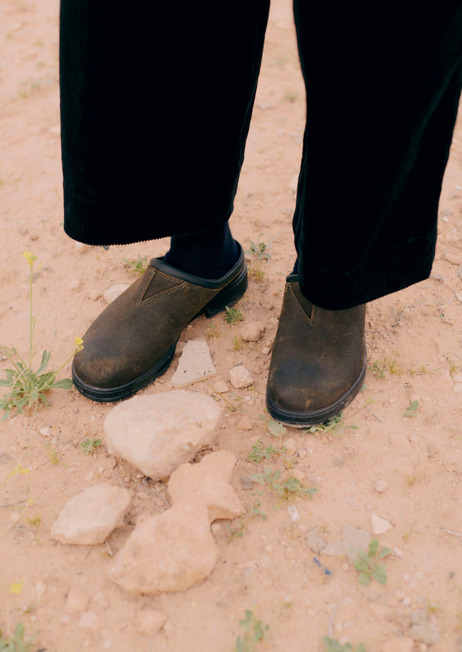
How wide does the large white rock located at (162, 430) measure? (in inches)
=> 5.4 in
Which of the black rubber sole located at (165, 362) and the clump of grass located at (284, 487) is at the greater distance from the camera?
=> The black rubber sole
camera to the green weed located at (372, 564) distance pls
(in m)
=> 0.668 m
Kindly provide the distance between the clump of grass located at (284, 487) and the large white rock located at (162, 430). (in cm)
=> 15.9 cm
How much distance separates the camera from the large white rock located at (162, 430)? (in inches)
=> 28.3 in
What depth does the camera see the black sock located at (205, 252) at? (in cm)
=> 87.8 cm
